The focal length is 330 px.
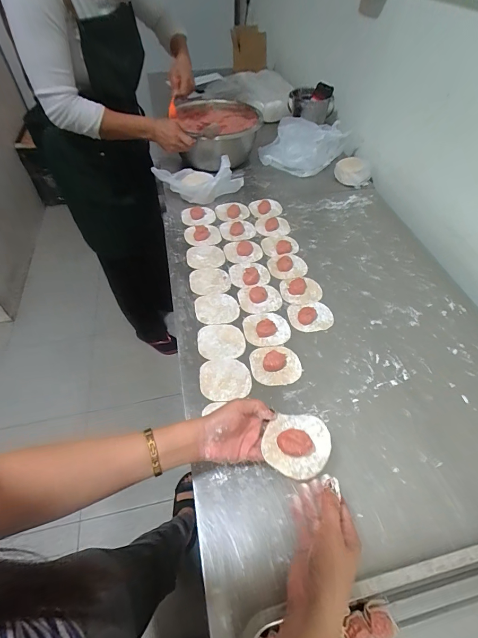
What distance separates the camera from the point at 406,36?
2.916 ft

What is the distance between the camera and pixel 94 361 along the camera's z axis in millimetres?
1681

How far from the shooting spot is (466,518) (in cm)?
43.8

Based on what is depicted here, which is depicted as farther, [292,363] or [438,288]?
[438,288]

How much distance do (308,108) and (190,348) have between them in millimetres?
887

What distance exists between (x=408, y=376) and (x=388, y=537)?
0.834 feet

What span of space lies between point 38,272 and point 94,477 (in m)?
1.779

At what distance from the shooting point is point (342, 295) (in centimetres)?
69.8

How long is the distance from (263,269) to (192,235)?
0.659ft

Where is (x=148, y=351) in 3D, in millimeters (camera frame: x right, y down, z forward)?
(-444, 156, 1634)

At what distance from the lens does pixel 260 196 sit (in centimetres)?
92.6

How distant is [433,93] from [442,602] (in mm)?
1276

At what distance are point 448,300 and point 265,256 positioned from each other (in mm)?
391

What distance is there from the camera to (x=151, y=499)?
1179 millimetres

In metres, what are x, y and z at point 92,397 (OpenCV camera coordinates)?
(-0.777, 0.416, 1.774)

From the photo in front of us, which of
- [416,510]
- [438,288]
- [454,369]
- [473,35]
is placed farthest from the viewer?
[473,35]

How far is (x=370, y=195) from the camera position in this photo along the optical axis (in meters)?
0.911

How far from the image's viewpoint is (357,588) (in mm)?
364

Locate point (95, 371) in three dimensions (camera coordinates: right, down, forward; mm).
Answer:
(-742, 272, 1732)

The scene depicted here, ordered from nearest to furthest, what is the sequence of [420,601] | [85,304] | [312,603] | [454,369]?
[312,603] → [420,601] → [454,369] → [85,304]

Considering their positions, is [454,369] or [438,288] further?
[438,288]

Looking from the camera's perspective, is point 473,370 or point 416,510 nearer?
point 416,510

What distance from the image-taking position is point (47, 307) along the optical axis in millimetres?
1815
